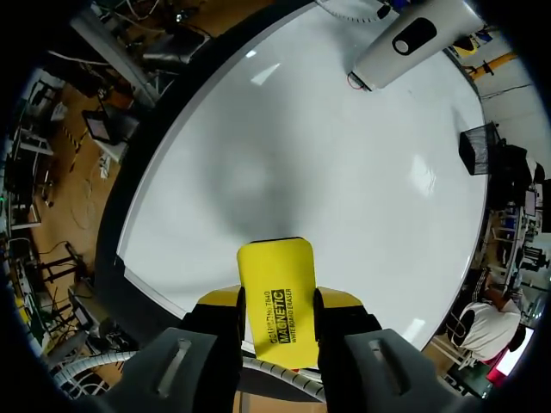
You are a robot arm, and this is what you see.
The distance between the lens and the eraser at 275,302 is 10 cm.
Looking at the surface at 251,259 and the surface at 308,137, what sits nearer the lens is the surface at 251,259.
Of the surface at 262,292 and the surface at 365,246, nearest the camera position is the surface at 262,292.
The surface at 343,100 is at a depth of 18 cm.
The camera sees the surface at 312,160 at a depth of 18 cm.
